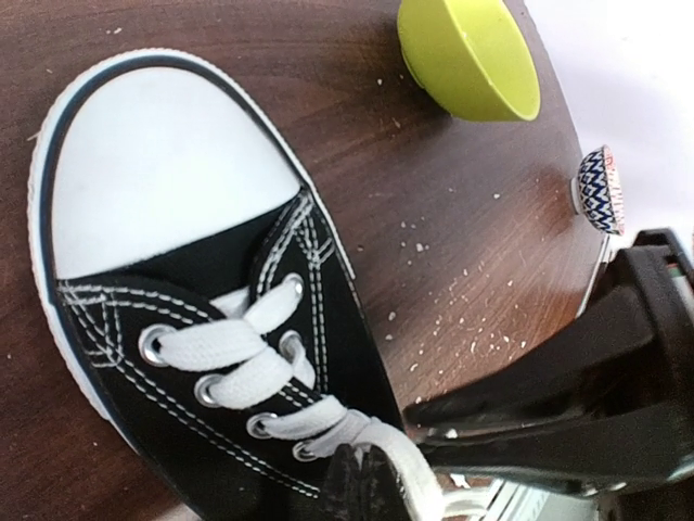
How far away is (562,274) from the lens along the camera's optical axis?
342mm

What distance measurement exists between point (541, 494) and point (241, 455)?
34.4 centimetres

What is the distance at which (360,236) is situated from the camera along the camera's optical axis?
159 millimetres

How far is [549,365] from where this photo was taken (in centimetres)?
8.7

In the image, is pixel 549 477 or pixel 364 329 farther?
pixel 364 329

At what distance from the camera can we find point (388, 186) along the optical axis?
174mm

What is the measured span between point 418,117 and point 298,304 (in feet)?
0.477

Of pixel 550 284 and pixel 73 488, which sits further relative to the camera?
pixel 550 284

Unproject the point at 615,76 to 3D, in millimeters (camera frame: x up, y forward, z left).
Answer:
(308, 423, -411)

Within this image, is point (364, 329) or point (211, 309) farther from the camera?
point (364, 329)

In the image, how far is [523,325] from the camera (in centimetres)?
26.7

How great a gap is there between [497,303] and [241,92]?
0.209m

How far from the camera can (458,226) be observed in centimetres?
21.2

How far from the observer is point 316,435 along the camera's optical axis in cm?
9.2

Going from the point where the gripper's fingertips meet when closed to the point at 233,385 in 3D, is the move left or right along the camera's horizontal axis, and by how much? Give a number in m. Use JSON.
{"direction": "left", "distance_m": 0.028}

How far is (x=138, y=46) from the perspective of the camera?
97 mm

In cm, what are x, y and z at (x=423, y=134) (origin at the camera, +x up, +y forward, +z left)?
(7.8, 19.7, -3.8)

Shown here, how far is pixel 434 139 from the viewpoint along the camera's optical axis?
0.669ft

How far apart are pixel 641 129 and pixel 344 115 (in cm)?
57.2

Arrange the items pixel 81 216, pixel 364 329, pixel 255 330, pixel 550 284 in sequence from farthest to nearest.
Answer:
pixel 550 284, pixel 364 329, pixel 255 330, pixel 81 216

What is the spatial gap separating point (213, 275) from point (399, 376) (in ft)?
0.382

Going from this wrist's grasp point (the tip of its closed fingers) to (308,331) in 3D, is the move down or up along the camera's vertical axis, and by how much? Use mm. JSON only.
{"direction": "up", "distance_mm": 35}

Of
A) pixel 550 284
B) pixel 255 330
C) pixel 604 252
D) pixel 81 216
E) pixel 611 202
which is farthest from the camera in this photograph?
pixel 604 252

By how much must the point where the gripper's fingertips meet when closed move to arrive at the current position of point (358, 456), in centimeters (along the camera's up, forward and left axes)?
(0.6, -0.8, 0.1)

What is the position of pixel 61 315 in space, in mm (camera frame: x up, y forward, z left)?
(-10, 62, 65)

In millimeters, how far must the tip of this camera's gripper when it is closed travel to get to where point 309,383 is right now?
26

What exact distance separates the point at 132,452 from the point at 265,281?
72 millimetres
